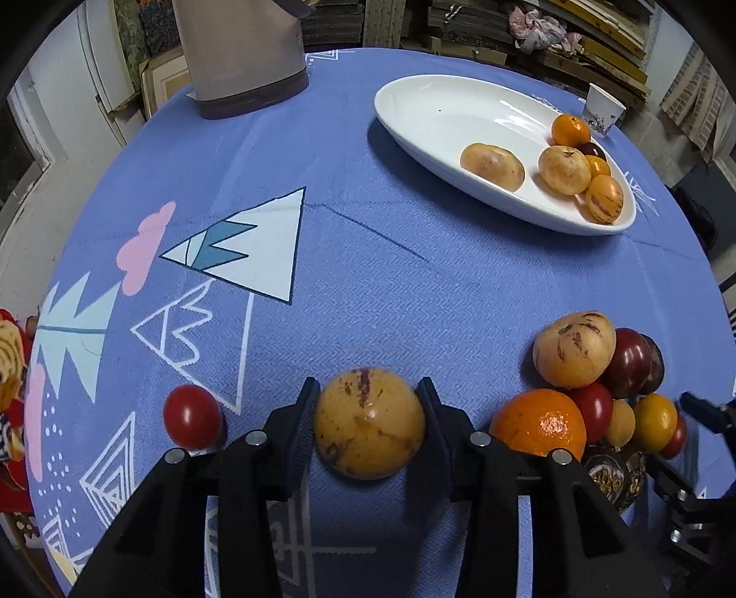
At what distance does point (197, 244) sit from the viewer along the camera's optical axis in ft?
0.537

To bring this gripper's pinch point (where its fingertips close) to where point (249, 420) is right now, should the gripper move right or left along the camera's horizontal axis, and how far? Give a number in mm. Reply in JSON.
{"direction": "left", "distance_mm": 57}

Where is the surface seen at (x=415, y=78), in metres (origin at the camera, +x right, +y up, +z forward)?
(0.049, 0.250, 0.223)

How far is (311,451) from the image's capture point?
0.116 metres

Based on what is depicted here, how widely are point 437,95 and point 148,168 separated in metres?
0.330

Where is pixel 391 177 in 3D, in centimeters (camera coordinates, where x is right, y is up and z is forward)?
(1.6, 9.9, 18.9)

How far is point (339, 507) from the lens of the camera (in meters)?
0.104

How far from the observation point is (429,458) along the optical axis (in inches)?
4.52

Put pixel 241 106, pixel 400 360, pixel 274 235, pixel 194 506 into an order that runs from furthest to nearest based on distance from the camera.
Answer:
1. pixel 241 106
2. pixel 274 235
3. pixel 400 360
4. pixel 194 506

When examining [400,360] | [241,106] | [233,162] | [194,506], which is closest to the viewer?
[194,506]

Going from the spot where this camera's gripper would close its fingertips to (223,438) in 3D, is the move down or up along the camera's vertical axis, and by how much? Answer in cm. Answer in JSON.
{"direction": "down", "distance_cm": 2.6}

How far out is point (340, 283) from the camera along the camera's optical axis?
0.497 feet

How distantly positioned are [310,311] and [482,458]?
10.8 cm

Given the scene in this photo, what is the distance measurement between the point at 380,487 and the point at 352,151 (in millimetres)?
230

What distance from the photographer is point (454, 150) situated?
0.203 m

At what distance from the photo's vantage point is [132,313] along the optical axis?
141 mm

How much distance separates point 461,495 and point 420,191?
0.594ft

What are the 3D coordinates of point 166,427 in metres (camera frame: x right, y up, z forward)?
(-0.093, -0.052, 0.097)

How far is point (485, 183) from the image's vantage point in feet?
0.448

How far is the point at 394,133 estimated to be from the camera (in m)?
0.161

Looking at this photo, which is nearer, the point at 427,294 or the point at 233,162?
the point at 427,294

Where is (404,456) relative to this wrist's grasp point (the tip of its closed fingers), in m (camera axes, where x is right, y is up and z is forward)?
(0.013, -0.018, -0.037)

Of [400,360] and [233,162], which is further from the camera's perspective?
[233,162]

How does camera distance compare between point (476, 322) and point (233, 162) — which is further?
point (233, 162)

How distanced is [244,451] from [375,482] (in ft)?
0.220

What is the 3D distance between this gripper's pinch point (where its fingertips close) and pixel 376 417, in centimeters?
3.9

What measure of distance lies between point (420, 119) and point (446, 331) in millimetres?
208
